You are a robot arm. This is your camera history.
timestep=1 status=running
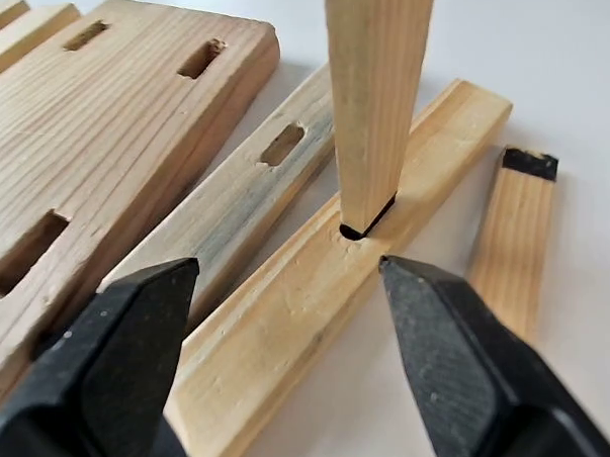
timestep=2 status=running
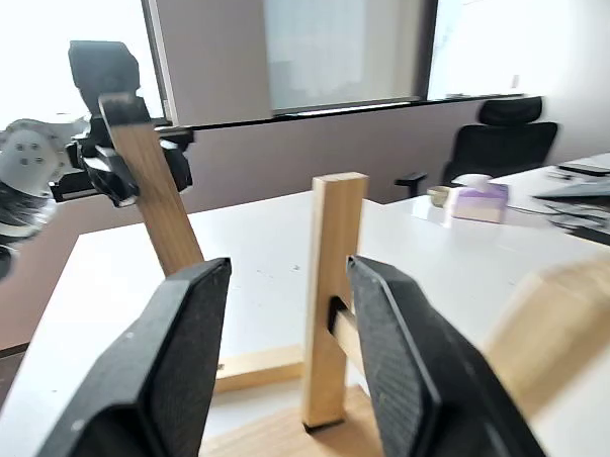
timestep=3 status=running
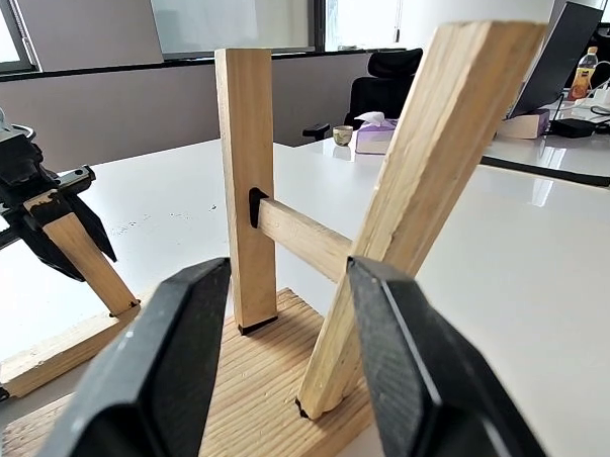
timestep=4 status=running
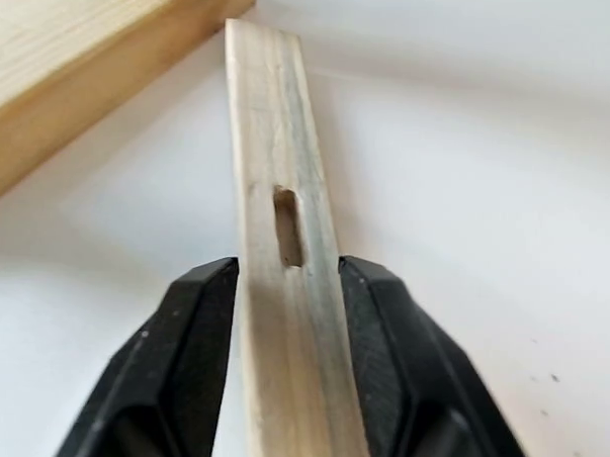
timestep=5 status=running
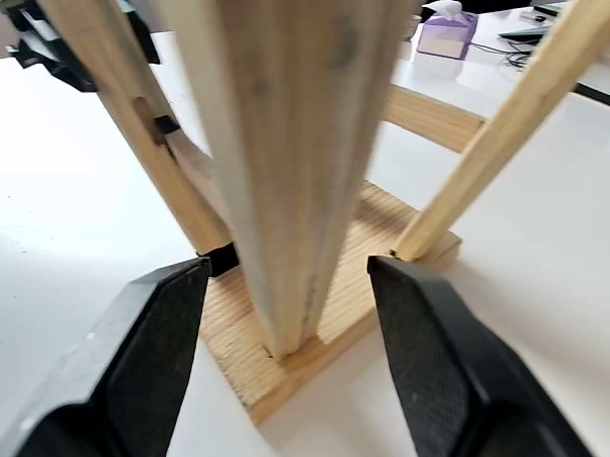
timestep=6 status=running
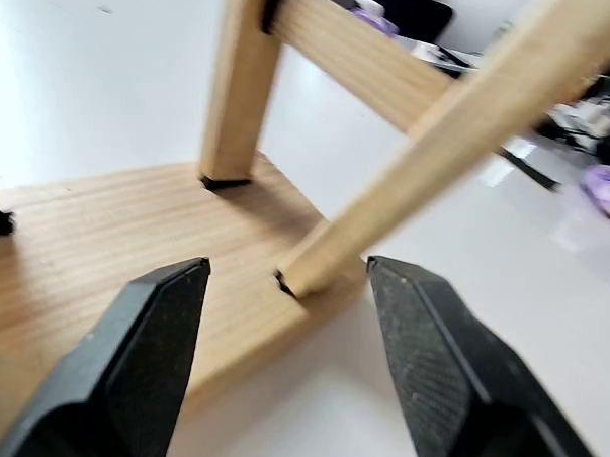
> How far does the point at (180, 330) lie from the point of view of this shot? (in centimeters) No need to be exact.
8 cm
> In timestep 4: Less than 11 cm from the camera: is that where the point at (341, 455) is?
yes
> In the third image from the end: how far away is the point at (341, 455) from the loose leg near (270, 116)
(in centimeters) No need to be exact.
13 cm
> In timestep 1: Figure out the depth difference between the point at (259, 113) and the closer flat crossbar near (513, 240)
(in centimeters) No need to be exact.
6 cm
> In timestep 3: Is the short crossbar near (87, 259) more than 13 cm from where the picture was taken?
yes
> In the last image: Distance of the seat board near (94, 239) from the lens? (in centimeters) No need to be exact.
15 cm
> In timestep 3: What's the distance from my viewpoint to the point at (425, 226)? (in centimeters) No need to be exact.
12 cm
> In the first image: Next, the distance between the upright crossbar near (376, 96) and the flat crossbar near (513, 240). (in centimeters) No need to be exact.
10 cm
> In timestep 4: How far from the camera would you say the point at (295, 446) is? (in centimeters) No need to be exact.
8 cm
